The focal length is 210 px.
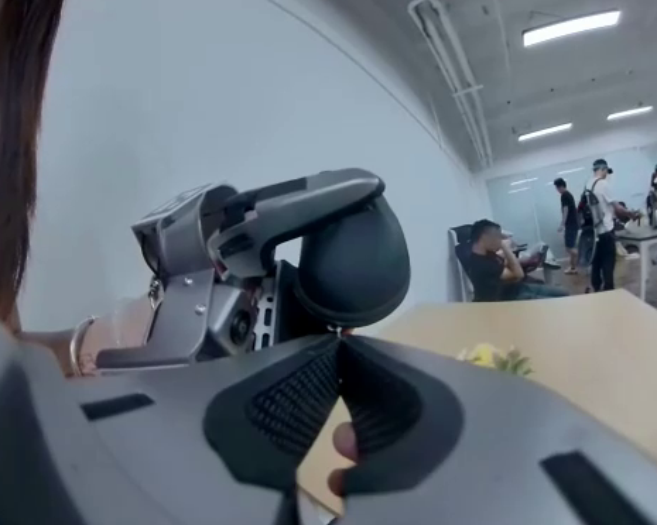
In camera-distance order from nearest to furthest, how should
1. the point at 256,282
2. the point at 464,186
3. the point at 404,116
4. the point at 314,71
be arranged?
the point at 256,282 → the point at 314,71 → the point at 404,116 → the point at 464,186

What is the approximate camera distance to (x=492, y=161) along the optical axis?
3.374m

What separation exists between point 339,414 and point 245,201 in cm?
49.2

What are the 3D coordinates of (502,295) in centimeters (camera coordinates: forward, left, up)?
(133.0, -129.2, -29.5)

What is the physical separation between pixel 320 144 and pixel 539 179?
478.0 cm

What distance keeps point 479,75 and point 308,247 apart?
4.061m

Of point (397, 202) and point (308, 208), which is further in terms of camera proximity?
point (397, 202)

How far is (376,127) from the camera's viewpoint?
3.144 ft

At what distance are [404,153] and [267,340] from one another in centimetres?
138.9

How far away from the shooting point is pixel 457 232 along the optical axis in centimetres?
161.0

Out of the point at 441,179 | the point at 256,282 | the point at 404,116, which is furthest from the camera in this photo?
the point at 441,179

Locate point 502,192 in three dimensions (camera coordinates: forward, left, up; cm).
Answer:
(336.3, -351.7, 130.7)

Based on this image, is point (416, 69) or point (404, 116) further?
point (416, 69)

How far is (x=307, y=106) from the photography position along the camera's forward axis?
62.4 centimetres

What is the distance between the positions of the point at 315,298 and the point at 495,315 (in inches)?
34.90

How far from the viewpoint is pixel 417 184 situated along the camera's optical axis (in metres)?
1.282

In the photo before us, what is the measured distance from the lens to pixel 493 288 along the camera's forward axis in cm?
136.7

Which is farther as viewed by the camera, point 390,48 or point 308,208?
point 390,48

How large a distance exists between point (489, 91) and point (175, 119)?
4.410 m

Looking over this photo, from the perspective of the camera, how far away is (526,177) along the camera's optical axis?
298.7cm

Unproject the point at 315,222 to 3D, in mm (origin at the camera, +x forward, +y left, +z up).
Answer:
(110, 7, 21)

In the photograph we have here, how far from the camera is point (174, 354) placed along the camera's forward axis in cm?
7.8

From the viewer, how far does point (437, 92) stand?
2157 mm
